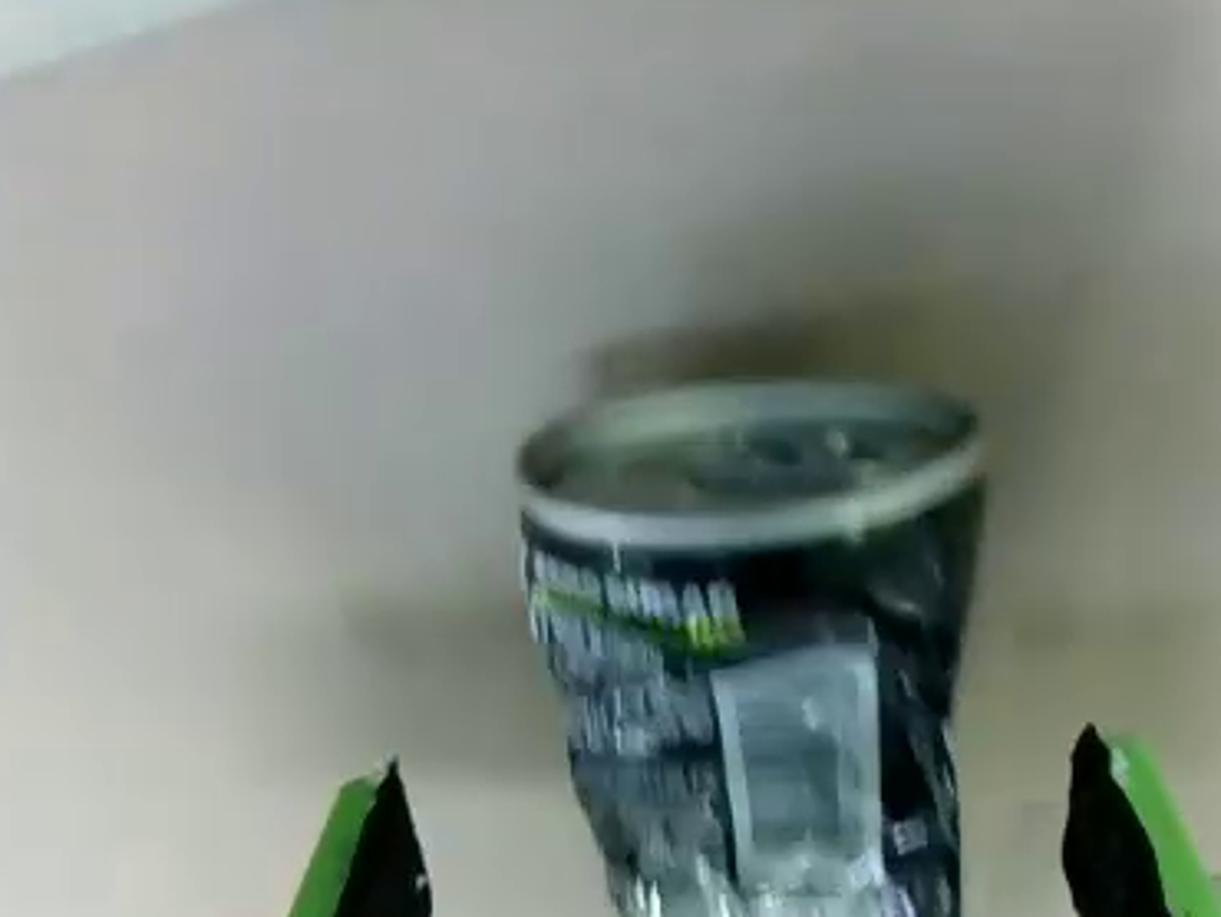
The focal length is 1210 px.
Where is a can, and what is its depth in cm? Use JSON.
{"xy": [750, 552], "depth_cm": 11.5}
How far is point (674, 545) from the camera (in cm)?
11.6
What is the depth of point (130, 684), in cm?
17.7
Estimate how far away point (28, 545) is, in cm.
17.1
